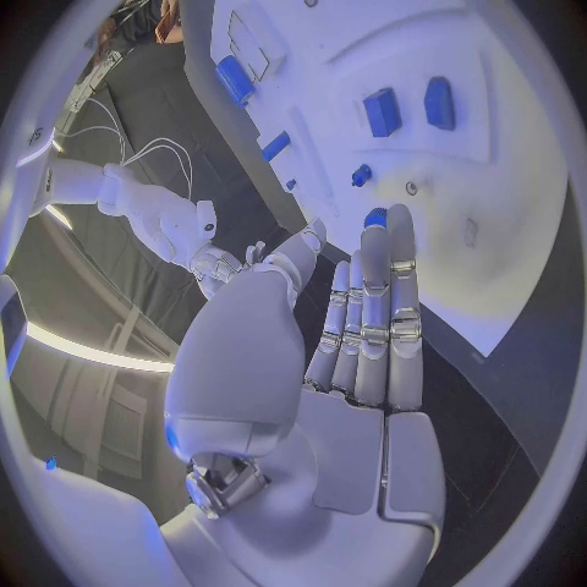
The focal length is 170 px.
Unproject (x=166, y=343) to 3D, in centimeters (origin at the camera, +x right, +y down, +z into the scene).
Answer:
(-195.8, 57.5, 200.9)

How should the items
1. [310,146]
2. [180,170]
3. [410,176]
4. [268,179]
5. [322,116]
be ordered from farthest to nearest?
[180,170] > [268,179] > [310,146] > [322,116] > [410,176]

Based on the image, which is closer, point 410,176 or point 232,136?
point 410,176

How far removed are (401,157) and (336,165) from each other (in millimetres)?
86

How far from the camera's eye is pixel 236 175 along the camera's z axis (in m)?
0.911

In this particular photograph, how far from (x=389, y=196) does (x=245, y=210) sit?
1.059 metres

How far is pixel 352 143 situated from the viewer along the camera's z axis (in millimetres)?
122

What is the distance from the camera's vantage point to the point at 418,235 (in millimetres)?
129

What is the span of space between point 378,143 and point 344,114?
37 millimetres

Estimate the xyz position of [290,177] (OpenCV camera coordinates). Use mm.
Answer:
(-12, -165, 265)

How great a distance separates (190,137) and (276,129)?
1.007 m

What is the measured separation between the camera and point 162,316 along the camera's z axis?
0.999 meters

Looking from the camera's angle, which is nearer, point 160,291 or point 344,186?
point 344,186

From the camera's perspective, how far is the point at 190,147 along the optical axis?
737 mm

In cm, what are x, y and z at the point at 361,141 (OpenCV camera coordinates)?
(5.4, -10.5, 11.2)

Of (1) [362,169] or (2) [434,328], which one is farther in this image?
(2) [434,328]

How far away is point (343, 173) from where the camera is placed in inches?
6.53

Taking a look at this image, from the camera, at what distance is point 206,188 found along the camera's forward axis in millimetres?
857

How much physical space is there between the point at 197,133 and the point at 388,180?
116.6 cm

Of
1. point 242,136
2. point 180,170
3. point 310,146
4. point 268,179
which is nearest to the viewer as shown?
point 310,146

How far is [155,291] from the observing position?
966 millimetres

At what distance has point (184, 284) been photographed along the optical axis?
104.4 cm

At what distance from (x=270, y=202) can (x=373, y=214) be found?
1.686ft
